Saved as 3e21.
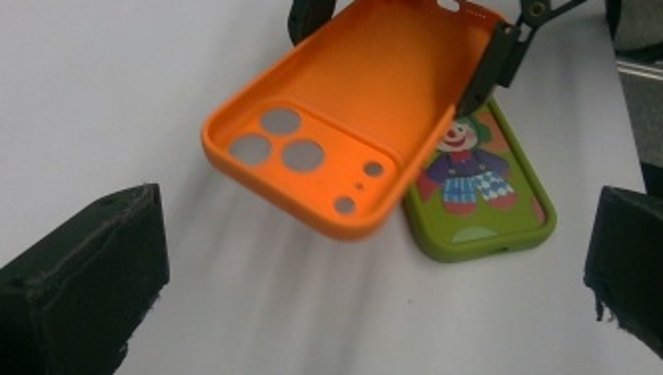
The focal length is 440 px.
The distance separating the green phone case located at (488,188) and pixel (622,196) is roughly 0.160m.
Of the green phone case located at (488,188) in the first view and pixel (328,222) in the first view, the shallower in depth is pixel (328,222) in the first view.
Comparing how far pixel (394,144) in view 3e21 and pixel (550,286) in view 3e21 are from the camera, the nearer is pixel (394,144) in view 3e21.
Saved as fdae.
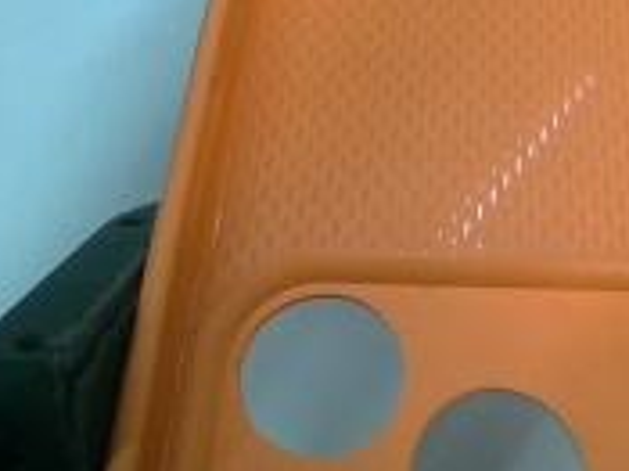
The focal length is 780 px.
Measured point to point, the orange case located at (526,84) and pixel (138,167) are 0.120m apart.
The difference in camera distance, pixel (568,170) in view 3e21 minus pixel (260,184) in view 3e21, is 0.110m.
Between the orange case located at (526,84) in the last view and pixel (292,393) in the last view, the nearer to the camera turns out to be the orange case located at (526,84) in the last view.
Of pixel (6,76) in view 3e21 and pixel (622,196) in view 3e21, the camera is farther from pixel (6,76) in view 3e21.
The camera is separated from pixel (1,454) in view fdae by 0.067m.
